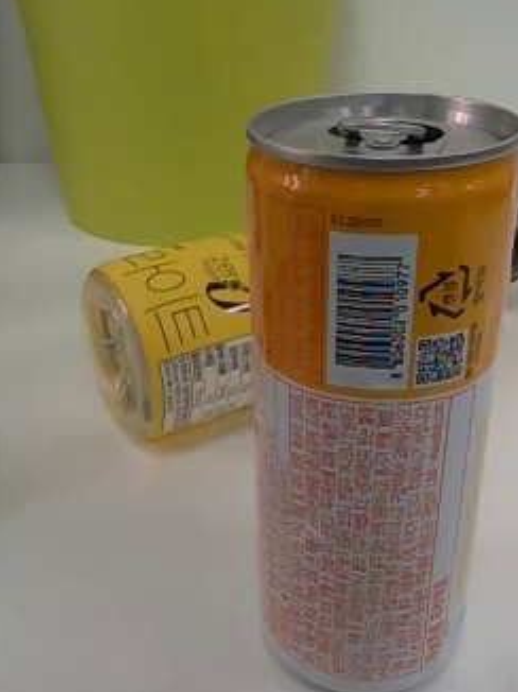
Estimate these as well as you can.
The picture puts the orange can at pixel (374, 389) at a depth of 15.6 centimetres.
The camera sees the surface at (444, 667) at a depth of 21.0 centimetres.
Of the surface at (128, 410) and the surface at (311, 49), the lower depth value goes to the surface at (128, 410).
